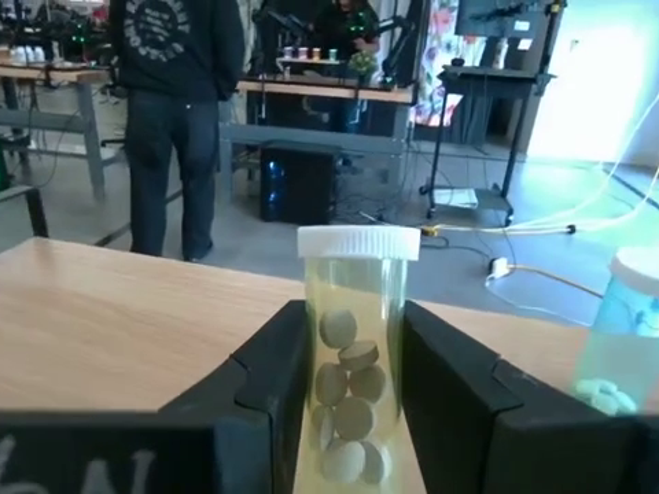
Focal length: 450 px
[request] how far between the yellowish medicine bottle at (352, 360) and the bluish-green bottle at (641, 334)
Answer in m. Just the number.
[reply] 0.12
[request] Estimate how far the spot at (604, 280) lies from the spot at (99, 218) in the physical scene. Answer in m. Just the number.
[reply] 3.16
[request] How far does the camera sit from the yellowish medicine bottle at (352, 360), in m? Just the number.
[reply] 0.10
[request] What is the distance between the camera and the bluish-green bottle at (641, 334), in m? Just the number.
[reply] 0.16
